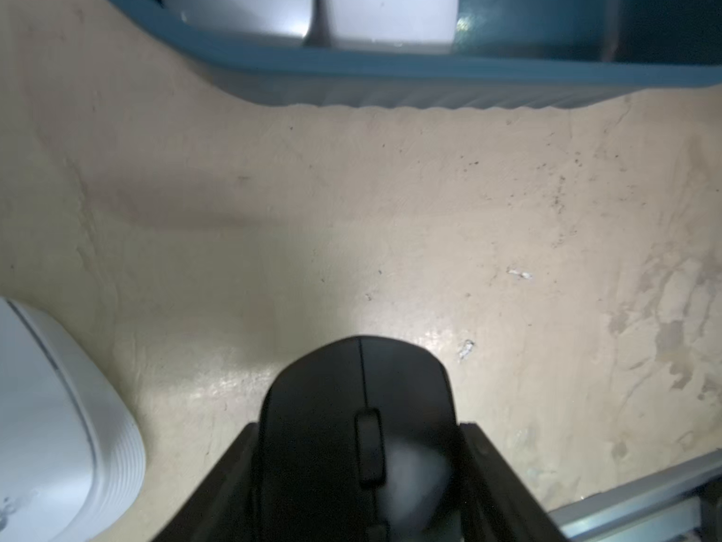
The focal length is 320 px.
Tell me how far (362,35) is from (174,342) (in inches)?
5.33

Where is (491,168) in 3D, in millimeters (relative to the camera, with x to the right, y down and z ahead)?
(67, -50, 160)

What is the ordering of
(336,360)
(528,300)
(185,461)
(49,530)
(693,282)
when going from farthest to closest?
(693,282)
(528,300)
(185,461)
(49,530)
(336,360)

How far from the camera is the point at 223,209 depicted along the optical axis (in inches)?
5.28

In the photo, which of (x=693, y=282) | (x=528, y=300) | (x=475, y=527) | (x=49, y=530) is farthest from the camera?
(x=693, y=282)

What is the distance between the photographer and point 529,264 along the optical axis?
0.566 ft

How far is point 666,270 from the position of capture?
196mm

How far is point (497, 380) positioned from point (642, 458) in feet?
0.42

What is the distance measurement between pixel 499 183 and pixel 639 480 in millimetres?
212

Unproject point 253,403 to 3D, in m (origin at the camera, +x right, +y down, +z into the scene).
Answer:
(-0.050, 0.057, 0.148)

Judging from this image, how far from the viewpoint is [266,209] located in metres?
0.14

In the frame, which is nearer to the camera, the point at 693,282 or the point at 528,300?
the point at 528,300

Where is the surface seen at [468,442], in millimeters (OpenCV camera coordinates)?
(25, 37, 75)

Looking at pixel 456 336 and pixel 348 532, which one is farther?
pixel 456 336

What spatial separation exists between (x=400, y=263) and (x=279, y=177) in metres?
0.07

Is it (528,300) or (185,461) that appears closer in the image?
(185,461)

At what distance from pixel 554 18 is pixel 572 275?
12.7cm

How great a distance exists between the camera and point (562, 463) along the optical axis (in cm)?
19.6

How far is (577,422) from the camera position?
7.67 inches

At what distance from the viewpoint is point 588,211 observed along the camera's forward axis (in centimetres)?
17.7

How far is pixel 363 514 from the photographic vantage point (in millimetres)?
69

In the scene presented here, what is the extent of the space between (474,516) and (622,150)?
20.3 centimetres

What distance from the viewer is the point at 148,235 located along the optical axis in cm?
12.9
